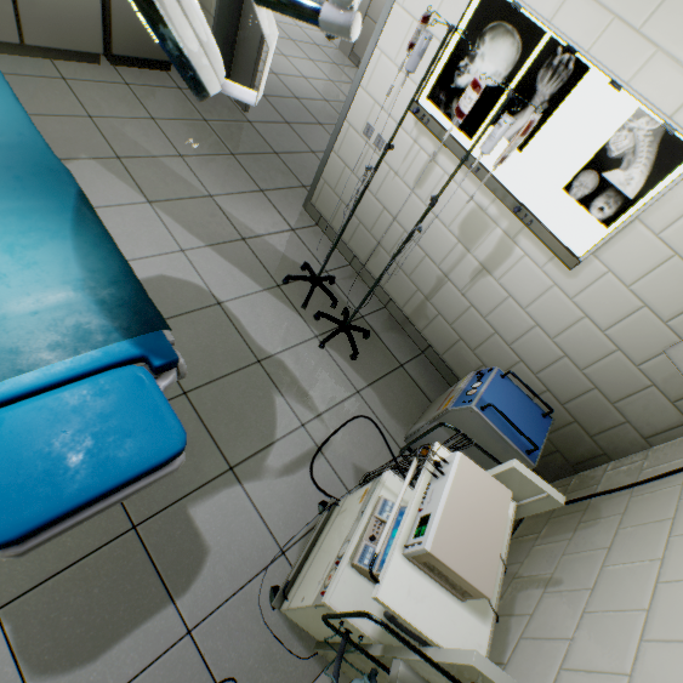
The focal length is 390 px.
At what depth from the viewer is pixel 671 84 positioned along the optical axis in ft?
5.70

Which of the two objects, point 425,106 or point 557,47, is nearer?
point 557,47

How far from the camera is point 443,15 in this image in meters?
2.29

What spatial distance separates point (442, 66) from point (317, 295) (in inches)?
64.6

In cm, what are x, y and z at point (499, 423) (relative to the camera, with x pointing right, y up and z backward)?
(84, -44, -206)

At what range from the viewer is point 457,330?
9.52 ft

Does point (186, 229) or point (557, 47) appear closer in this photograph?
point (557, 47)

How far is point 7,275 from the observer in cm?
123

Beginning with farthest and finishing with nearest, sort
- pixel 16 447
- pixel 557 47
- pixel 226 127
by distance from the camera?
pixel 226 127, pixel 557 47, pixel 16 447

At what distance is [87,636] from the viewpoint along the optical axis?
147 cm

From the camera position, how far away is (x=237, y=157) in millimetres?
3645

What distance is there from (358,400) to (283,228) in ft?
5.43

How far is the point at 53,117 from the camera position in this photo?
296 centimetres

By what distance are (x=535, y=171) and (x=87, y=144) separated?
10.2ft

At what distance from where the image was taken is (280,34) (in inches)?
229

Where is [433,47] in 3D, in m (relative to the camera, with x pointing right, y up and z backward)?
(0.55, 1.76, -2.38)

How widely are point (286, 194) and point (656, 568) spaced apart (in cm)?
354

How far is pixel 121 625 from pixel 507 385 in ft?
7.18

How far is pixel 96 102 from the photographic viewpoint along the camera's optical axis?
3.26m

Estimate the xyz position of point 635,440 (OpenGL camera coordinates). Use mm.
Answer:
(1733, -590, -2291)

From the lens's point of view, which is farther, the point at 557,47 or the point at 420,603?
the point at 557,47

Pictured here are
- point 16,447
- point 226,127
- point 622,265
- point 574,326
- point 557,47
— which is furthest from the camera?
point 226,127

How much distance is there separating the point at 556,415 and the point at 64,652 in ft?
9.20
